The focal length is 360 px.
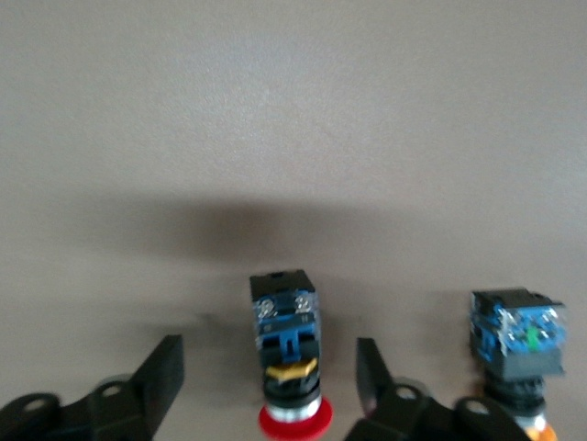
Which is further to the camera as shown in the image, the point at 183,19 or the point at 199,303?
the point at 199,303

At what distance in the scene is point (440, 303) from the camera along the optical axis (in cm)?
20.3

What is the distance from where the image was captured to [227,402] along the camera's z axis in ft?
0.66

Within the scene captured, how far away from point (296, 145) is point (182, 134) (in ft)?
0.19

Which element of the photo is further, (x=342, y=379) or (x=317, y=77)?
(x=342, y=379)

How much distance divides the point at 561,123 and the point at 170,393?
236mm

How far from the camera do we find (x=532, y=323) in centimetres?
18.0

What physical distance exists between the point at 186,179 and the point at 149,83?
0.05 metres

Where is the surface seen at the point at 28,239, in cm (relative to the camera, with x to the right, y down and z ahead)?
(-13.5, 0.9, 17.8)

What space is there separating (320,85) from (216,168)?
6.7cm

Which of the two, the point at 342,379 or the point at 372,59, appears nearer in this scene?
the point at 372,59

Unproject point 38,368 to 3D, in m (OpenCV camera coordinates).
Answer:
(-0.138, 0.079, 0.189)

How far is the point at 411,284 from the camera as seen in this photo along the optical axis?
0.20 meters

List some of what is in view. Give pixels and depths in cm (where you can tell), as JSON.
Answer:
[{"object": "button", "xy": [286, 368], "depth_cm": 16.3}, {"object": "orange cap", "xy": [541, 433]}]

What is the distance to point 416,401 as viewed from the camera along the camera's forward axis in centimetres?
10.5

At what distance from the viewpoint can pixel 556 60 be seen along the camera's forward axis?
0.614ft

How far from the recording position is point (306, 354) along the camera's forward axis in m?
0.17

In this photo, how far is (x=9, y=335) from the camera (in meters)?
0.18
